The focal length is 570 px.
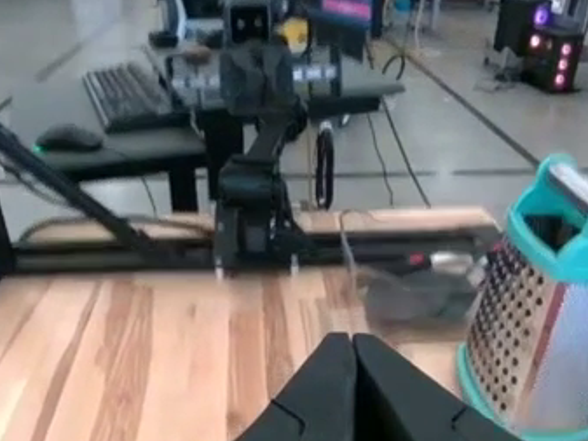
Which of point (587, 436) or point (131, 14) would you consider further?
point (131, 14)

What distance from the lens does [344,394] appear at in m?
0.07

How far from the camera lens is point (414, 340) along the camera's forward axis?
68.3cm

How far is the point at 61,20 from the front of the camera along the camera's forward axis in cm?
522.1

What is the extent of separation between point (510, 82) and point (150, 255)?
16.672 ft

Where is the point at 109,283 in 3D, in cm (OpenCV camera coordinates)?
(-25.8, 8.8, 78.9)

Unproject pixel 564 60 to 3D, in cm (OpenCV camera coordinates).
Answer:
(226.4, -133.7, 480.2)

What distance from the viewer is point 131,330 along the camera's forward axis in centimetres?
69.5

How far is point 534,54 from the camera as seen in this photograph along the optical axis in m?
5.05

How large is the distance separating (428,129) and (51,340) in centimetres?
368.4

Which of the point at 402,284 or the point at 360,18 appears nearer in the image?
the point at 402,284

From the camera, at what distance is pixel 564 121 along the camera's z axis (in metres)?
4.30

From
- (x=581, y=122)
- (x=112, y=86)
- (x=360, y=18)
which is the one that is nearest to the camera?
(x=360, y=18)

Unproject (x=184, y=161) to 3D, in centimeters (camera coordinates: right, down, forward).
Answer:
(-20.6, -11.0, 108.0)

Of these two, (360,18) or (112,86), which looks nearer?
(360,18)

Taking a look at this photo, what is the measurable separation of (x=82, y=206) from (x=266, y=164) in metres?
0.25

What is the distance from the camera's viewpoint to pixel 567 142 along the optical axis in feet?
12.80

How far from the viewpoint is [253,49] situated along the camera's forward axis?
595 millimetres

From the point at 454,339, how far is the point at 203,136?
64.2cm

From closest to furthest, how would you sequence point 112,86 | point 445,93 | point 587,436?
point 587,436
point 112,86
point 445,93

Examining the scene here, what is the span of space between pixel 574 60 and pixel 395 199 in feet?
9.45

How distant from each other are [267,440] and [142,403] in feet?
1.88

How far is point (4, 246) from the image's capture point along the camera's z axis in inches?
30.60
